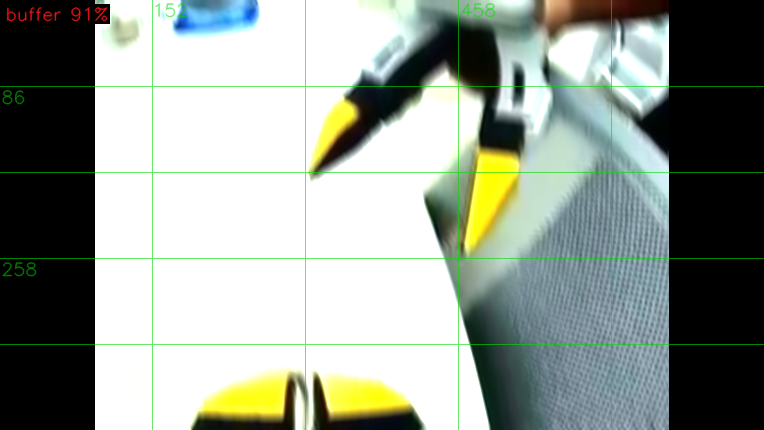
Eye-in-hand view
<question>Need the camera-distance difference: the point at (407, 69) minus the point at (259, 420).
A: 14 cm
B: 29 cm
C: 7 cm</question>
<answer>A</answer>
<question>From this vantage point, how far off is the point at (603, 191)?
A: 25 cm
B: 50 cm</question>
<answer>A</answer>
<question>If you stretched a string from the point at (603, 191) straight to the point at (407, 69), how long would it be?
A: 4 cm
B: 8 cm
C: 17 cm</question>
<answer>C</answer>
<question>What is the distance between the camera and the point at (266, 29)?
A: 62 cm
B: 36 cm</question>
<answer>A</answer>
